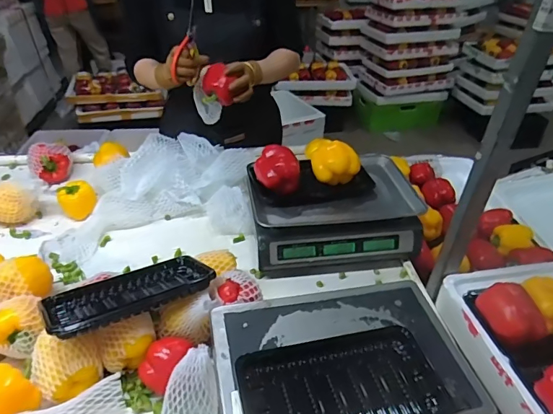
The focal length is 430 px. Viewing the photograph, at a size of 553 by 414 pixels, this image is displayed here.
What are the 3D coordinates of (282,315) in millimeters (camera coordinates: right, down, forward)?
(9, 159, 630)

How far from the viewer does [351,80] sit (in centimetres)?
283.0

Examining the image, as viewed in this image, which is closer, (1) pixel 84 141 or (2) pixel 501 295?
(2) pixel 501 295

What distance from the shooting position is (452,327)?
2.353 ft

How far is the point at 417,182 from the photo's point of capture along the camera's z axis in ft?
4.061

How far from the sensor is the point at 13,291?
27.54 inches

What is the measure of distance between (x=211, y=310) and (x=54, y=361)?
8.76 inches

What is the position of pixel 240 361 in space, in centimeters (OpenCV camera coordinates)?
(-4.5, 19.7, 54.7)

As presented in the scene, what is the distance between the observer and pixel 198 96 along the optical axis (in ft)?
3.192

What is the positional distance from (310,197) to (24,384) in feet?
1.929

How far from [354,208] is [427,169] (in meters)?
0.522

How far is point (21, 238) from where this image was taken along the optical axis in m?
0.909

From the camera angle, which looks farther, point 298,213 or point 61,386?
point 298,213

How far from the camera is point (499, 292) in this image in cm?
66.6

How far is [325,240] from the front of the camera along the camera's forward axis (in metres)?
0.817

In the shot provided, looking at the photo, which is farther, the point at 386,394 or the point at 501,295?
the point at 501,295

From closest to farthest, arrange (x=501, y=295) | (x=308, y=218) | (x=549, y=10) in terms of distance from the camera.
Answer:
(x=549, y=10) < (x=501, y=295) < (x=308, y=218)

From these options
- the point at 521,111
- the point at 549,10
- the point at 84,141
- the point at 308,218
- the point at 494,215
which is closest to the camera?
the point at 549,10

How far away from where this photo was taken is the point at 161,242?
0.910m

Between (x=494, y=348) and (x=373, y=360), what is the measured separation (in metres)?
0.201

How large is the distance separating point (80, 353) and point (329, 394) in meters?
0.348

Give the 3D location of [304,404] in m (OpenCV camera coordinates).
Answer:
(0.033, 0.238, 0.518)

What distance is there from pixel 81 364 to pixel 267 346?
26.2 cm
